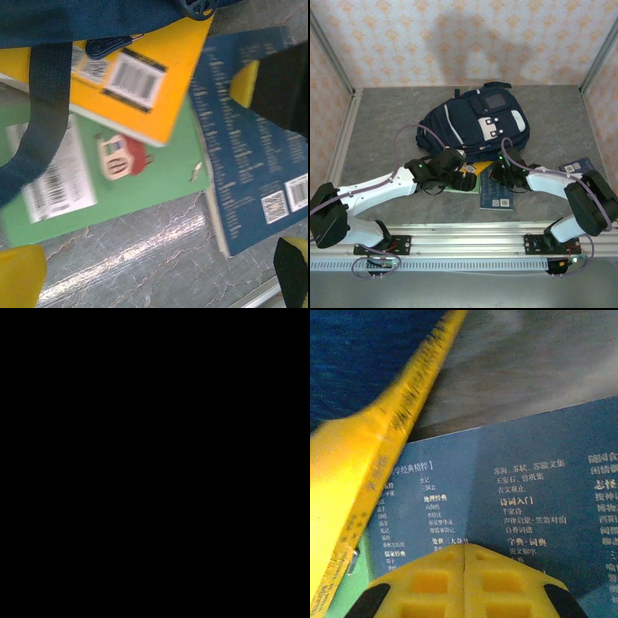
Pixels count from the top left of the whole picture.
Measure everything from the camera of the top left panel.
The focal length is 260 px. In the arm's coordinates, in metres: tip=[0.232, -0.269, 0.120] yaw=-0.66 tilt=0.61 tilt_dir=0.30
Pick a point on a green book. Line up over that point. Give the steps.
Green book: at (146, 182)
Where the gripper would land: (109, 208)
Gap right in the image: about 0.028 m
Gap up in the image: about 0.019 m
Image right, in the arm's axes = (cos(yaw), sin(yaw)) = (cos(-0.66), sin(-0.66)) = (0.790, -0.613)
Image up, in the arm's axes = (-sin(yaw), cos(yaw)) = (0.613, 0.790)
Move = gap right * image right + gap up * image up = 0.028 * (0.790, -0.613) + 0.019 * (0.613, 0.790) = (0.034, -0.002) m
Goal = tip + move = (0.232, -0.269) + (0.034, -0.002) = (0.266, -0.271) m
Distance to move = sqrt(0.034^2 + (-0.002)^2) = 0.034 m
Already lined up (within 0.02 m)? 0.034 >= 0.02, so no
